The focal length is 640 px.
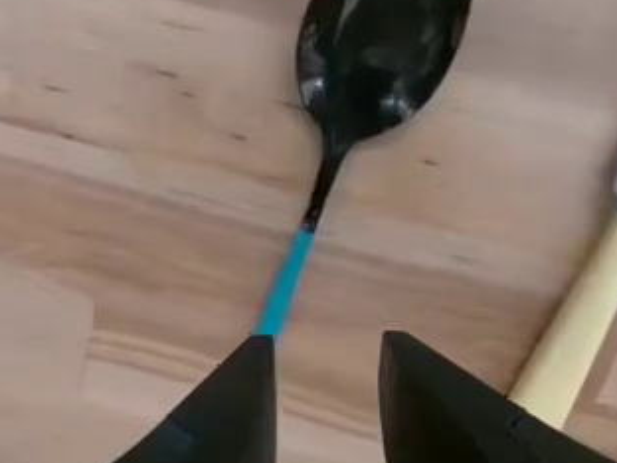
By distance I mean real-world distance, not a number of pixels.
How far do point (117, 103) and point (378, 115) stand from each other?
77mm

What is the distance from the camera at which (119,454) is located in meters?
0.220

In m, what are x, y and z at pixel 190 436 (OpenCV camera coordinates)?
(-0.013, 0.022, 0.068)

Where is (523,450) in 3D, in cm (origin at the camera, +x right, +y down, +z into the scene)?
(2.2, 2.2, 6.6)

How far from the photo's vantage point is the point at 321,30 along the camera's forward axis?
16.9cm

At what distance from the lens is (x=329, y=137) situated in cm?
19.0

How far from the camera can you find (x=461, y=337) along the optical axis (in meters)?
0.214

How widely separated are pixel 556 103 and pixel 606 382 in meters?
0.095

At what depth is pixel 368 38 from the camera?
0.558 ft

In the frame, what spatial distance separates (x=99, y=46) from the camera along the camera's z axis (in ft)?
0.607

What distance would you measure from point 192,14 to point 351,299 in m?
0.099

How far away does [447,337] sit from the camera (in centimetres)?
21.4

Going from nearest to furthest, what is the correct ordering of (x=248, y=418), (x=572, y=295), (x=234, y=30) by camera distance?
(x=248, y=418) → (x=234, y=30) → (x=572, y=295)

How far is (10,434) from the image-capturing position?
21.6 cm

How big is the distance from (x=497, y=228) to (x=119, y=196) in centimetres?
11.8

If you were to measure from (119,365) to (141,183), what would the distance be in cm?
6.3

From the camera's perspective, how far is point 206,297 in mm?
206

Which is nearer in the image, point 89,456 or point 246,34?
point 246,34

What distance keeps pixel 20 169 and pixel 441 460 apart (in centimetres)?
16.4

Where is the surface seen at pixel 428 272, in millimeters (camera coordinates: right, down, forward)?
(38, 13, 208)

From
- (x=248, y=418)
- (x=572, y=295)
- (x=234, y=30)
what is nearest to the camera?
(x=248, y=418)

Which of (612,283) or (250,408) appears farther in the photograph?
(612,283)

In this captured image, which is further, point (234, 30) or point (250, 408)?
point (234, 30)
